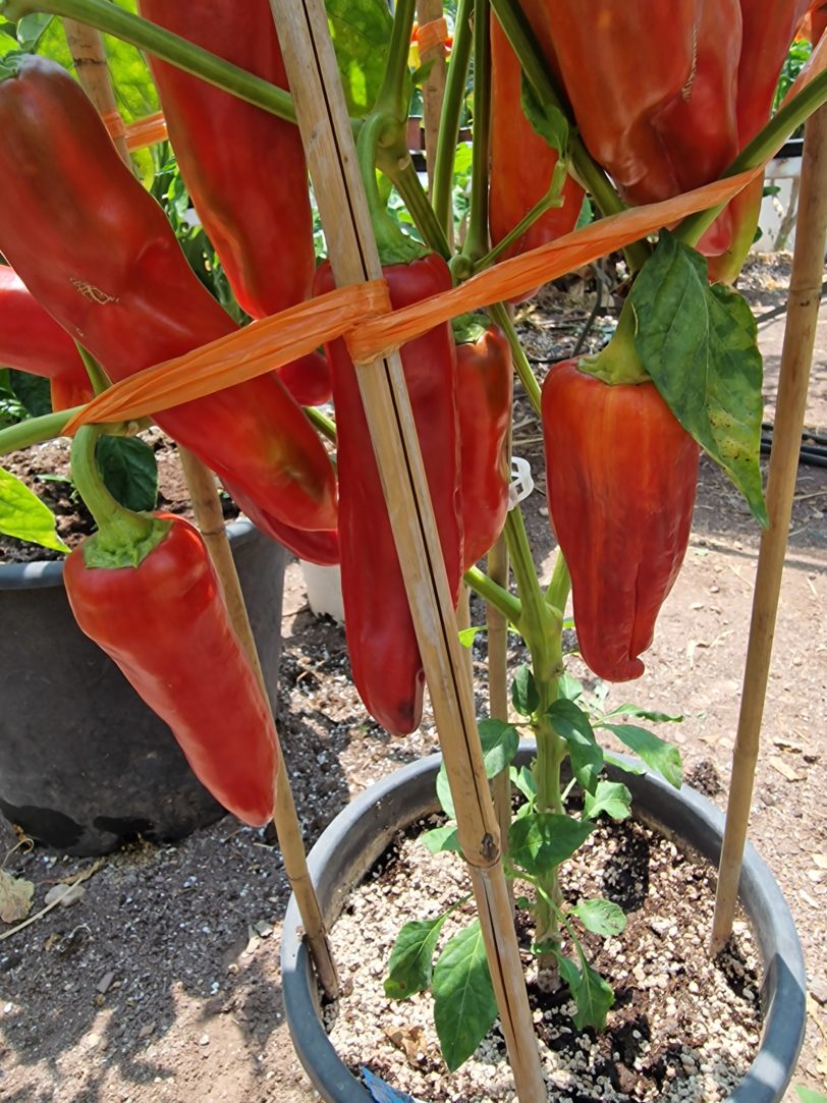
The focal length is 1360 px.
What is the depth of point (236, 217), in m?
0.55
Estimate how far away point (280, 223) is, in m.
0.55
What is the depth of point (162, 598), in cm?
56.0
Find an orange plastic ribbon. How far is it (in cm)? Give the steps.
Location: (237, 355)
Opposite edges: (63, 430), (387, 291)
Apparent size = sqrt((387 - 63)**2 + (430 - 291)**2) = 353 px
Physical size ~ 12.4 cm
Distance from the camera = focal length * physical size / apparent size = 1360 * 12.4 / 353 = 47.8 cm
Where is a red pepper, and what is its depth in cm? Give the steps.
Location: (369, 508)
Opposite edges: (382, 723), (408, 264)
Apparent size = sqrt((408 - 382)**2 + (723 - 264)**2) = 460 px
Physical size ~ 18.2 cm
Distance from the camera = focal length * physical size / apparent size = 1360 * 18.2 / 460 = 53.8 cm
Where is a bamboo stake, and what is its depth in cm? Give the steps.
Location: (223, 569)
Opposite edges: (70, 20), (335, 993)
Apparent size = sqrt((335 - 70)**2 + (993 - 20)**2) = 1008 px
Physical size ~ 51.2 cm
Distance from the camera = focal length * physical size / apparent size = 1360 * 51.2 / 1008 = 69.1 cm
